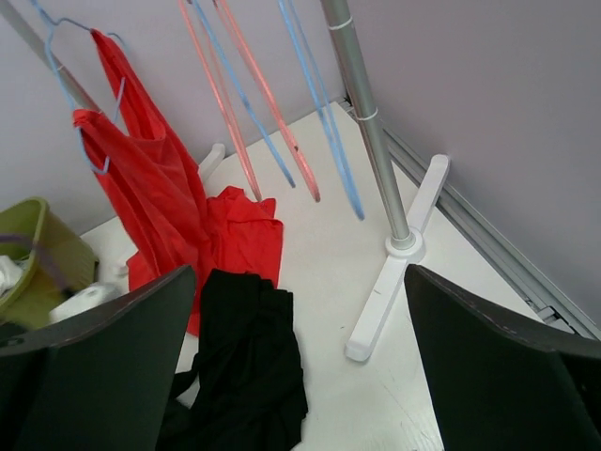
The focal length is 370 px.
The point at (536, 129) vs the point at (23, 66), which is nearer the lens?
The point at (536, 129).

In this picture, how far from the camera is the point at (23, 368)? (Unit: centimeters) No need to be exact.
6 cm.

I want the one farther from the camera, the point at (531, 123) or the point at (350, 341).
The point at (350, 341).

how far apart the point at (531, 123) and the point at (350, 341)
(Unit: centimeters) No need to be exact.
33 cm.

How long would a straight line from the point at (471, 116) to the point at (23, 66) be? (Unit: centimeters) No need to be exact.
76 cm.

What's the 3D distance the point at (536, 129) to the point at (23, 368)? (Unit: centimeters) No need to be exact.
47 cm.

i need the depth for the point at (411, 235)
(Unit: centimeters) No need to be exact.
53 cm.

